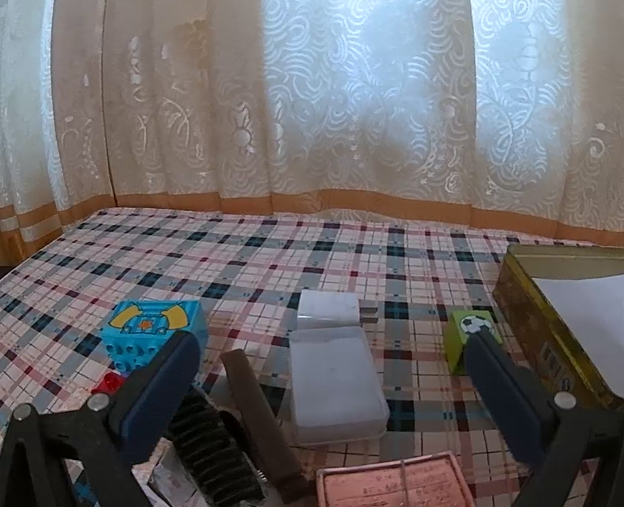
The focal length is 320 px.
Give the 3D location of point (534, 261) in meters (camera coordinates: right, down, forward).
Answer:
(0.226, 0.010, 0.269)

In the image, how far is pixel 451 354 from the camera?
20.8 cm

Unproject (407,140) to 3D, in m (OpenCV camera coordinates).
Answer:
(0.122, -0.144, 0.378)

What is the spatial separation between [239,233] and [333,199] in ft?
0.458

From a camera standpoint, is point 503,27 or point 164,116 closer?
point 503,27

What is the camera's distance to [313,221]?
1.418 ft

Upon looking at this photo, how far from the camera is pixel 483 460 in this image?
136mm

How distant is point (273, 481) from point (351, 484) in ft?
0.123

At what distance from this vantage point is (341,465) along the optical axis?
0.484ft

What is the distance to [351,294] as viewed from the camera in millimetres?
257

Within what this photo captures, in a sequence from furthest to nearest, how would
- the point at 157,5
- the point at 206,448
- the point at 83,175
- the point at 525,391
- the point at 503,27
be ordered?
the point at 83,175
the point at 157,5
the point at 503,27
the point at 206,448
the point at 525,391

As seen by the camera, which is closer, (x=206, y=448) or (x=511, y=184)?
(x=206, y=448)

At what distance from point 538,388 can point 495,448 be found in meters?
0.123

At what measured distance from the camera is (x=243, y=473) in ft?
0.372

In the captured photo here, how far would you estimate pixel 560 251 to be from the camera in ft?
0.862

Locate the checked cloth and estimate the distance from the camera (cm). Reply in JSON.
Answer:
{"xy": [288, 251], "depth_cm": 36.7}

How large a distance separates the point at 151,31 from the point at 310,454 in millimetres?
532

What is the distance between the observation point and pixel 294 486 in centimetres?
12.4
